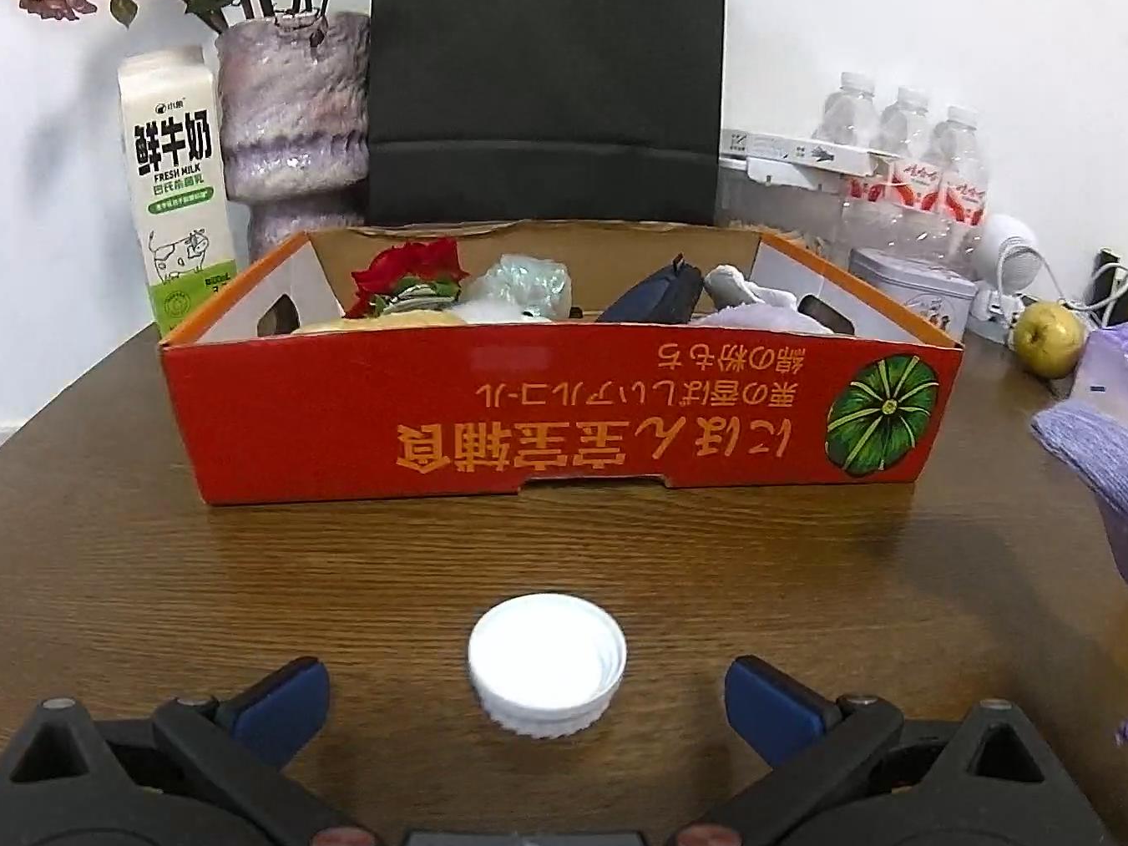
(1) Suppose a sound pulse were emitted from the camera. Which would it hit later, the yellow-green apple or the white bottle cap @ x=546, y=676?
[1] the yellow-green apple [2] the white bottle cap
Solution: 1
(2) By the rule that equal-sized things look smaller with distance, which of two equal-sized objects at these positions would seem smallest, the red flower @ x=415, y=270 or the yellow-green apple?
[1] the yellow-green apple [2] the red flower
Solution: 1
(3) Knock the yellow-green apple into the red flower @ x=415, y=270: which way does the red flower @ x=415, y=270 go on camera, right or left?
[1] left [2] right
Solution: 1
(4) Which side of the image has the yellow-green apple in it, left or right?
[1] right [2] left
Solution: 1
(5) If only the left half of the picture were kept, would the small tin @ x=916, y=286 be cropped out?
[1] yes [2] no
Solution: 1
